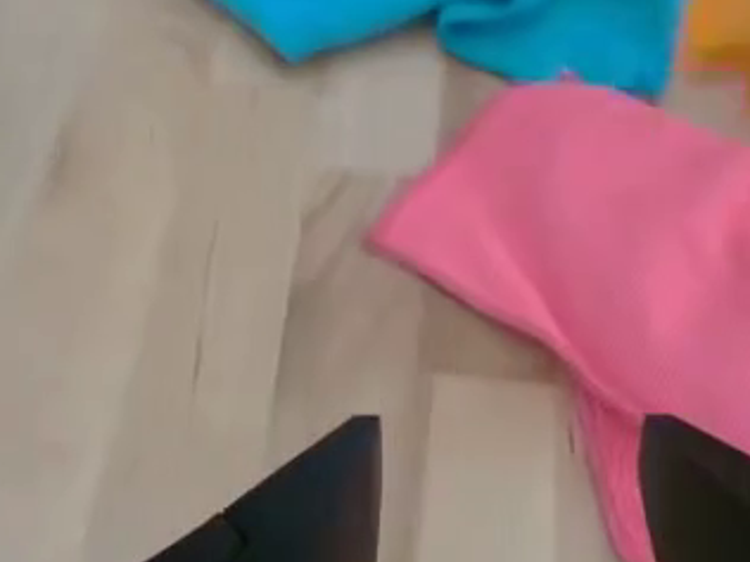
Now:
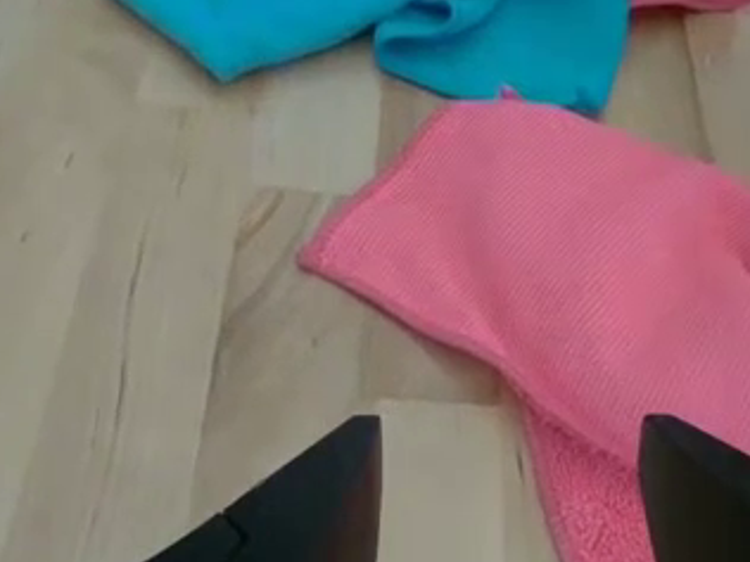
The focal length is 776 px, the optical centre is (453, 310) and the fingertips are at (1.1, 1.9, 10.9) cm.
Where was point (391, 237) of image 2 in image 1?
[452, 219]
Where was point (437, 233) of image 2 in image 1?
[496, 215]
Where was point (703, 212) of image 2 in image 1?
out of view
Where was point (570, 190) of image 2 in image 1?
[626, 174]
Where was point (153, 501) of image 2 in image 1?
[225, 463]
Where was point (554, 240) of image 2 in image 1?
[608, 223]
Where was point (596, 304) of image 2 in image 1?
[649, 288]
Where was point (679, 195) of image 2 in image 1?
[734, 179]
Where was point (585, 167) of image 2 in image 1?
[640, 150]
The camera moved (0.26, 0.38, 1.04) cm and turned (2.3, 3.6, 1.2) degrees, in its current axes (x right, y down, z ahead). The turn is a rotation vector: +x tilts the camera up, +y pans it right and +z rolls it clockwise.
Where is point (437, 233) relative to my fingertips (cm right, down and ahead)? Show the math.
In image 1: (496, 215)
Lens distortion: small
Without the rotation = (496, 215) rotated by (-2.3, -3.6, -1.2) degrees = (445, 246)
Shift in y = 246 - 233 = 13 px
Pixels from centre = 246 - 310 = -64 px
Depth = (focal length * move down - pixels from centre * move ahead) / shift = (776 * 0.38 - (-64) * 1.04) / 13 = (294.88 - (-66.56)) / 13 = 361.44 / 13 = 27.8 cm
Right of the camera = (x - centre x) * depth / focal length = (437 - 453) * 27.8 / 776 = -0.6 cm
Down from the camera = (y - centre y) * depth / focal length = (233 - 310) * 27.8 / 776 = -2.8 cm
From the fingertips = (right, down, depth) - fingertips = (-0.6, -2.8, 27.8) - (1.1, 1.9, 10.9) = (-1.7, -4.7, 16.9) cm
Between the fingers? no
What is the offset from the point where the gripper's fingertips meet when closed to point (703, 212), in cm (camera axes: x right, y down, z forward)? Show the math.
In image 1: out of view, so can't triangulate
Depth by eye: about 27.2 cm
Right of the camera = (x - centre x) * depth / focal length = (703 - 453) * 27.2 / 776 = 8.8 cm
Down from the camera = (y - centre y) * depth / focal length = (212 - 310) * 27.2 / 776 = -3.4 cm
From the fingertips = (right, down, depth) - fingertips = (8.8, -3.4, 27.2) - (1.1, 1.9, 10.9) = (7.7, -5.3, 16.3) cm
Between the fingers? no
